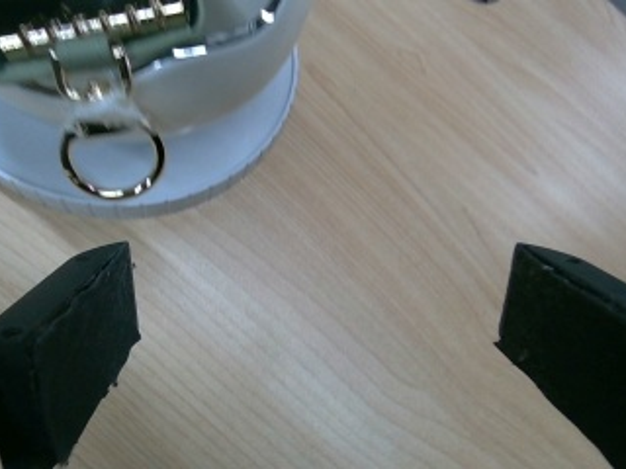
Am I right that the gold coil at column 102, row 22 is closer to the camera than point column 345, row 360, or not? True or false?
true
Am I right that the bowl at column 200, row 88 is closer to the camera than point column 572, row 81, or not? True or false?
true
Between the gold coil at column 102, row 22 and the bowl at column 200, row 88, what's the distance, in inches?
1 inch
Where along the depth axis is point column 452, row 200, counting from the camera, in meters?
0.24 meters.
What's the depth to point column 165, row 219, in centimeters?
Its depth is about 18 centimeters.
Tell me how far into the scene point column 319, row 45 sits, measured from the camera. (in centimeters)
Depth: 24 centimeters.
